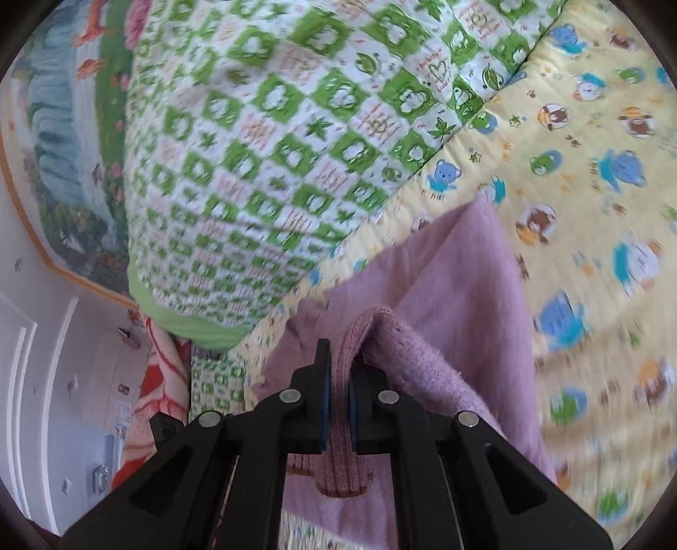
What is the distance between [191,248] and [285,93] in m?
0.28

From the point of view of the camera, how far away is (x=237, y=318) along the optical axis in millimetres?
592

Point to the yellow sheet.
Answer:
[593,168]

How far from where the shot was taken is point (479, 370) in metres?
0.14

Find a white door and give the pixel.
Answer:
[24,381]

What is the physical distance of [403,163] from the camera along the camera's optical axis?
0.25m

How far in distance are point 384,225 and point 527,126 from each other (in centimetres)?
18.8

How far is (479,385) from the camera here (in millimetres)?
132

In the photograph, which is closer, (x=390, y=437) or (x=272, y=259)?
(x=390, y=437)

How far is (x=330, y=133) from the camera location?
0.22m

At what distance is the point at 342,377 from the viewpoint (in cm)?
9.3

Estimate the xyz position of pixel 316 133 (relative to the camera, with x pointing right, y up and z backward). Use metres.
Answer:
(-0.019, 0.143, -0.225)

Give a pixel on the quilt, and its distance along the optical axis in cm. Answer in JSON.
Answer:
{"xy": [253, 148], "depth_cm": 24.0}

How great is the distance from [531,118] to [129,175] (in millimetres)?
507

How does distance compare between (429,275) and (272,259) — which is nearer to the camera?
(429,275)

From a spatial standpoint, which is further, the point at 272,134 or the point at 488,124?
the point at 272,134

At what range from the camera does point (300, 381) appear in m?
0.09

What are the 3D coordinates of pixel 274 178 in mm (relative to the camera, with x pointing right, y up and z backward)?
(-69, 113, -270)

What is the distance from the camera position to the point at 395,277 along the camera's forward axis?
0.24m

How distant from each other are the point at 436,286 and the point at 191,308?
0.56 meters
